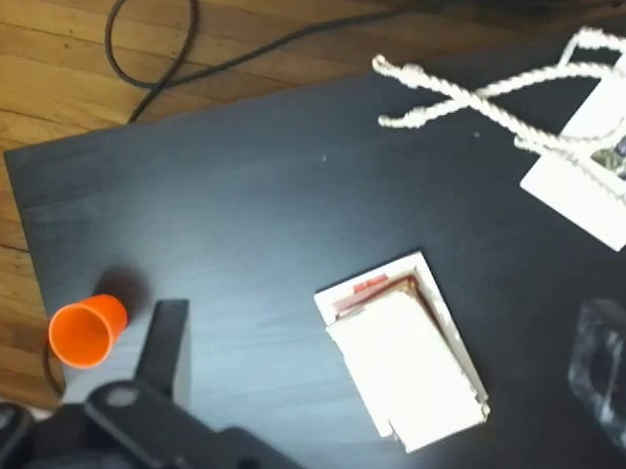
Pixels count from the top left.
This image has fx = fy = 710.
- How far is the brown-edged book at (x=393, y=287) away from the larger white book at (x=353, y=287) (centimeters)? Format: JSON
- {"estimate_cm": 4.6}
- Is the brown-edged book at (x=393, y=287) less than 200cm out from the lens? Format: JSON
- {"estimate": true}
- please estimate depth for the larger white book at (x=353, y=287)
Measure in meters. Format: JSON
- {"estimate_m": 0.840}
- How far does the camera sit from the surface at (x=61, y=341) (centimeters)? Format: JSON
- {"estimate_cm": 82.4}
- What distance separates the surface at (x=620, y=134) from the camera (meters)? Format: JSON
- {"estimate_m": 0.777}
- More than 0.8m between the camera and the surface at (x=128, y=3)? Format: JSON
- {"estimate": true}
